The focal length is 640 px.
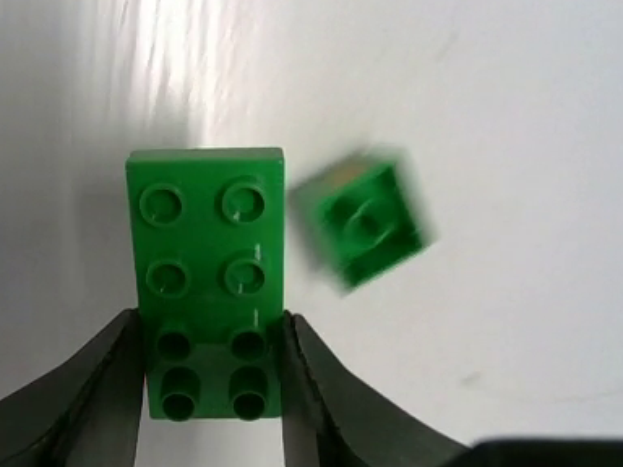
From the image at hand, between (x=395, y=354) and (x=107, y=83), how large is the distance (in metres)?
0.139

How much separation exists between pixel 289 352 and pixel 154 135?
4.00 inches

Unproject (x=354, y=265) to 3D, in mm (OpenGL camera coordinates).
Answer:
(13, -10, -202)

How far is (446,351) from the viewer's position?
0.812ft

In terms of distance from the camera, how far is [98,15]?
178mm

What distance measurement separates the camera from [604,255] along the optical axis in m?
0.261

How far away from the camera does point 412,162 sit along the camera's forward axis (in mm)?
224

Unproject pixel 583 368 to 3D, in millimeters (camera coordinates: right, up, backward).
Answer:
(111, -56, -273)

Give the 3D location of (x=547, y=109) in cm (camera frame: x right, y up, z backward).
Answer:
(8.3, 4.4, -23.6)

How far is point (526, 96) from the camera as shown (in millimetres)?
232

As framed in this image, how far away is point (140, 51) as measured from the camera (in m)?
0.185

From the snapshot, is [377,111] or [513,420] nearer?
[377,111]

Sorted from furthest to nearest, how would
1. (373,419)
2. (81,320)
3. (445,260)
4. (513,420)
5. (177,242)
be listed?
(513,420) > (445,260) > (81,320) > (177,242) > (373,419)

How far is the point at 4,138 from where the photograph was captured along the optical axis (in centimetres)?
17.7

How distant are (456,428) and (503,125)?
0.391ft

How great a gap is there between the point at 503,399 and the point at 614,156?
0.337 feet

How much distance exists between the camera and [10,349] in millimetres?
191

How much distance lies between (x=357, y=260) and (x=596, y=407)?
0.484 feet

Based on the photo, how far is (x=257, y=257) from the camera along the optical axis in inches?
5.10

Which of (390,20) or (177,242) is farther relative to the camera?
(390,20)

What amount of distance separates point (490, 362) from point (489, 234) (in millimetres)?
53

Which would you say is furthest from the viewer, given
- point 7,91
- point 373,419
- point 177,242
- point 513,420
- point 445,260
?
point 513,420

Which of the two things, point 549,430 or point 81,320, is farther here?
point 549,430
